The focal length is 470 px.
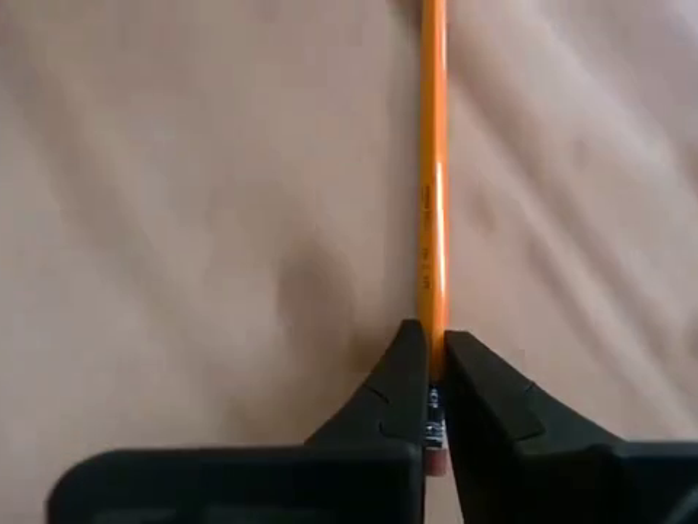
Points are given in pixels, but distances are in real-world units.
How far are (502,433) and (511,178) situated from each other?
6.2 centimetres

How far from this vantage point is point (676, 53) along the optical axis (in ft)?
0.363

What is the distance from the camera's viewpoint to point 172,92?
0.099m

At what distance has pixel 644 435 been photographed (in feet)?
0.310

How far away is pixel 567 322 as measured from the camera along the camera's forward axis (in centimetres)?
9.8

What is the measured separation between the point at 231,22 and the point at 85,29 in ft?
0.094

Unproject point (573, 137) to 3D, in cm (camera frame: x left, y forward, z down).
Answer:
(-5.3, 10.6, -2.9)

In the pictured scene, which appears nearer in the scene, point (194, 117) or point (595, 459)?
point (595, 459)

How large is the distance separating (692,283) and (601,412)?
0.039m

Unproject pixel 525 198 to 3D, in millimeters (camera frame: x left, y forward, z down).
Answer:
(-40, 102, -14)

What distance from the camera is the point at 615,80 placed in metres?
0.110

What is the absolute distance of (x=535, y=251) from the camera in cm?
10.0

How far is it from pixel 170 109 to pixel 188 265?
3.2cm

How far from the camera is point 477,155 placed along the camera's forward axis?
10.3 cm

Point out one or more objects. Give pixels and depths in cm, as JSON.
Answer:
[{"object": "pencil", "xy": [432, 189], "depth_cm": 9.8}]

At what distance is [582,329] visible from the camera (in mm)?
98
